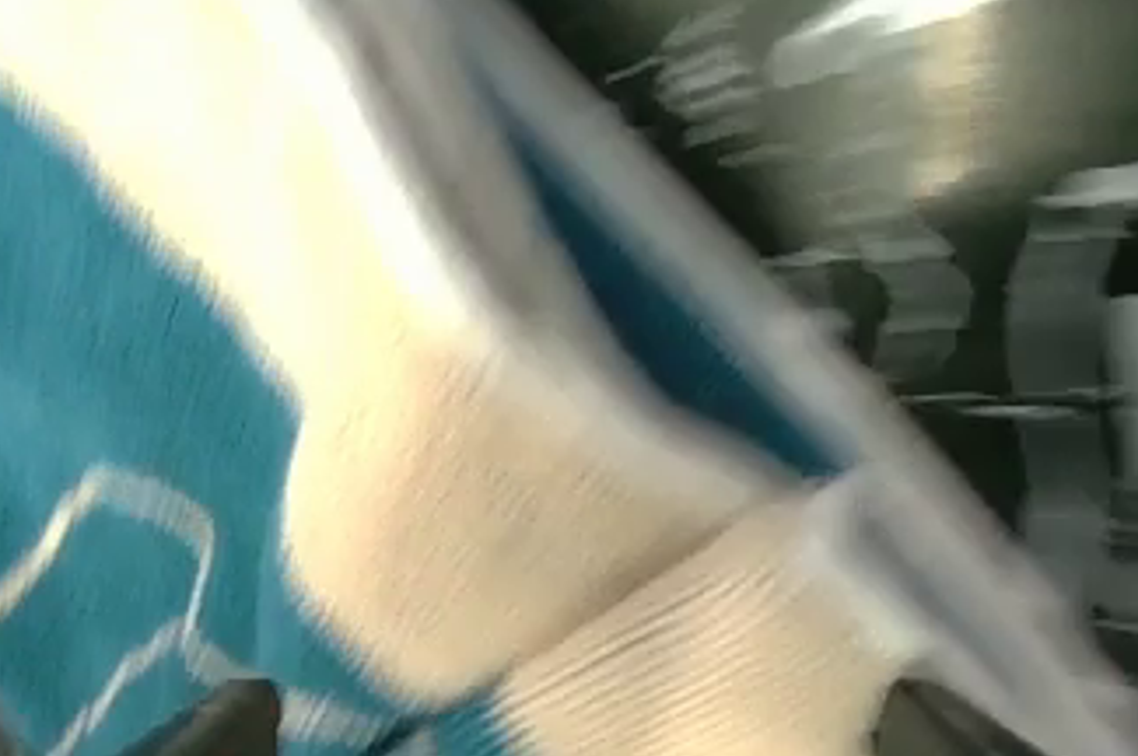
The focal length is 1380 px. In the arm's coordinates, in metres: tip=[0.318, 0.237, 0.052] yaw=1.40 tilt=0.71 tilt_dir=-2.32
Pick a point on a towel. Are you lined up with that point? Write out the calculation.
Towel: pixel (75, 166)
Where the gripper would land if lowered straight down: (617, 676)
Offset right in the image: about -0.099 m
Offset up in the image: about 0.043 m
Image right, in the arm's axes = (cos(yaw), sin(yaw)) = (cos(1.40), sin(1.40)) = (0.170, 0.985)
Image up, in the arm's axes = (-sin(yaw), cos(yaw)) = (-0.985, 0.170)
Move = offset right * image right + offset up * image up = -0.099 * (0.170, 0.985) + 0.043 * (-0.985, 0.170) = (-0.059, -0.090) m
Target = tip + move = (0.318, 0.237) + (-0.059, -0.090) = (0.259, 0.147) m
Length of the move = sqrt((-0.059)^2 + (-0.090)^2) = 0.108 m
Lined up (within 0.02 m)? 0.108 >= 0.02, so no
